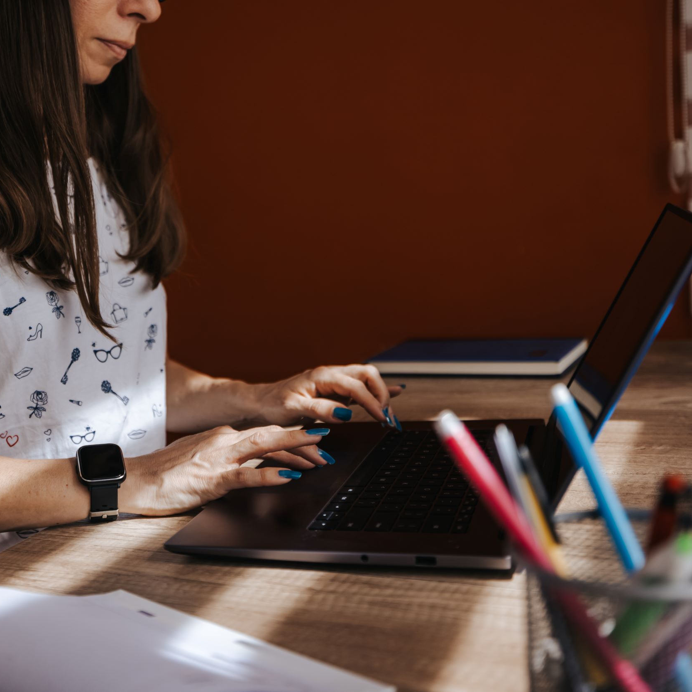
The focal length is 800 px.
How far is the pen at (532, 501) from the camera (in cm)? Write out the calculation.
Opposite edges: (501, 424), (562, 574)
Physical span parallel to the image plane ~ 6.8 cm
Span in the image = sqrt((562 - 501)**2 + (574 - 424)**2) = 162 px
Distance from the camera = focal length * physical span / span in the image = 800 * 6.8 / 162 = 33.6 cm
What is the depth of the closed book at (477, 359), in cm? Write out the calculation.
Opposite edges: (374, 356), (580, 356)
Physical span parallel to the image plane ~ 35.3 cm
Span in the image = 580 - 374 = 206 px
Distance from the camera = focal length * physical span / span in the image = 800 * 35.3 / 206 = 137.1 cm
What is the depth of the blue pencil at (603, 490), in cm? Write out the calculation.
Opposite edges: (554, 386), (638, 570)
Physical span parallel to the image plane ~ 9.3 cm
Span in the image = sqrt((638 - 554)**2 + (570 - 386)**2) = 202 px
Distance from the camera = focal length * physical span / span in the image = 800 * 9.3 / 202 = 36.8 cm
